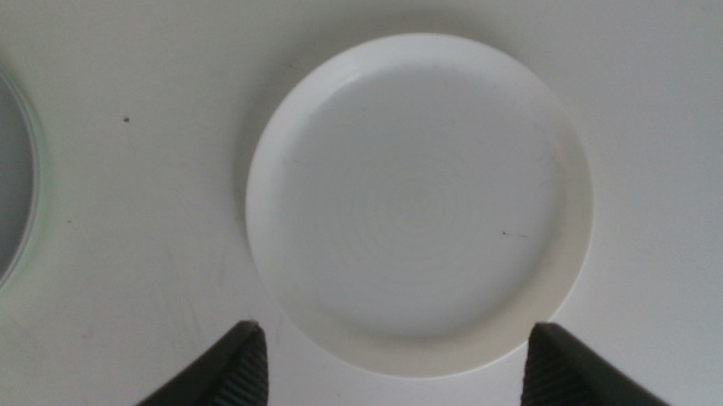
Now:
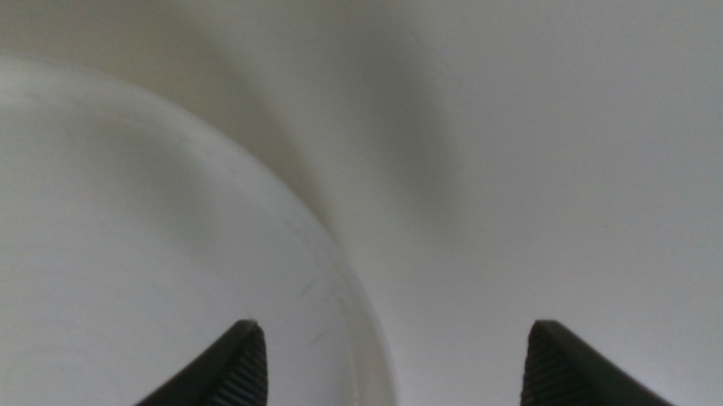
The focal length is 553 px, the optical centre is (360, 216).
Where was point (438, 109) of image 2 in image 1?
[605, 82]
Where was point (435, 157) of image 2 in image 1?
[603, 100]
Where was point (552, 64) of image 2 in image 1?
[650, 68]
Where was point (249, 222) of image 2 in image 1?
[524, 122]
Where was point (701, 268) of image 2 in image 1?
[717, 152]
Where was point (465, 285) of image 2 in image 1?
[616, 153]
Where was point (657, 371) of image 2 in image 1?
[703, 198]
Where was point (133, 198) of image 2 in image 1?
[476, 110]
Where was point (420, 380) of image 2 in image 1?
[595, 197]
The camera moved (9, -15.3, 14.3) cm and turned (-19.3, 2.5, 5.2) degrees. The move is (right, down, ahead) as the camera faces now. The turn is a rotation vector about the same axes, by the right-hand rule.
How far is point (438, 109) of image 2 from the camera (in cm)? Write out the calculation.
Match in image 1: (605, 82)
Lens distortion: small
Without the rotation = (605, 82) rotated by (19.3, -2.5, -5.2) degrees = (590, -162)
Shift in y = -162 - 109 = -271 px
Pixels from centre = -162 - 216 = -378 px
Depth = (focal length * move down - pixels from centre * move ahead) / shift = (553 * (-15.3) - (-378) * 14.3) / (-271) = (-8460.9 - (-5405.4)) / (-271) = -3055.5 / (-271) = 11.3 cm
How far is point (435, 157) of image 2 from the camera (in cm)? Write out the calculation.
Match in image 1: (603, 100)
Lens distortion: small
Without the rotation = (603, 100) rotated by (19.3, -2.5, -5.2) degrees = (586, -138)
Shift in y = -138 - 157 = -295 px
Pixels from centre = -138 - 216 = -354 px
Depth = (focal length * move down - pixels from centre * move ahead) / shift = (553 * (-15.3) - (-354) * 14.3) / (-295) = (-8460.9 - (-5062.2)) / (-295) = -3398.7 / (-295) = 11.5 cm
